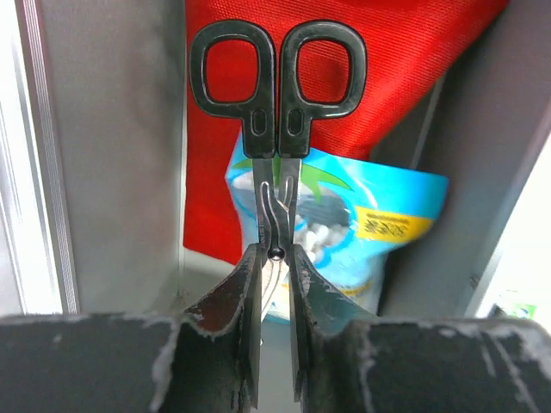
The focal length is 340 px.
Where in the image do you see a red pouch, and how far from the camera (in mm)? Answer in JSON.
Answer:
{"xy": [396, 70], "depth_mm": 133}

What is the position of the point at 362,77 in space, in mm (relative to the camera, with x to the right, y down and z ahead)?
(28, -45, 117)

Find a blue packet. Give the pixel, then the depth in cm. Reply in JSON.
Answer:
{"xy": [387, 216], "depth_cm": 13.2}

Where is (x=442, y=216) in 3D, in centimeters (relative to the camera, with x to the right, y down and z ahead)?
(7.0, 0.5, 14.4)

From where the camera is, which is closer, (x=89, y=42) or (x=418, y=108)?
(x=89, y=42)

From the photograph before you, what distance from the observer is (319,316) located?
0.236 feet

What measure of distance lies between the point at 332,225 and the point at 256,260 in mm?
40

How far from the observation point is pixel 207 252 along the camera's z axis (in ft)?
0.762

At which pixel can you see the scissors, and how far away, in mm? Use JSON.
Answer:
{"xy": [294, 105], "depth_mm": 121}

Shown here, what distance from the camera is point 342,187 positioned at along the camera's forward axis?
0.130 metres

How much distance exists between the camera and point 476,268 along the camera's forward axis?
0.108 metres

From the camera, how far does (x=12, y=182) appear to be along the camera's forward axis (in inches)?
4.56

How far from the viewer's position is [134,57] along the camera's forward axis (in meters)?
0.155

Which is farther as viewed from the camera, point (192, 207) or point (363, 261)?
point (192, 207)

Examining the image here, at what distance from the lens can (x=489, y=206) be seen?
10.7 cm

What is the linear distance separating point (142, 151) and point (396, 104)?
128 mm

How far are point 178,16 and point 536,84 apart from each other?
0.171 meters

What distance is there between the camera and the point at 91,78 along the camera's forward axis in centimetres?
13.1

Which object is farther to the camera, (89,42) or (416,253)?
(416,253)

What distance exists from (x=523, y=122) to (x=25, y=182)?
0.528ft
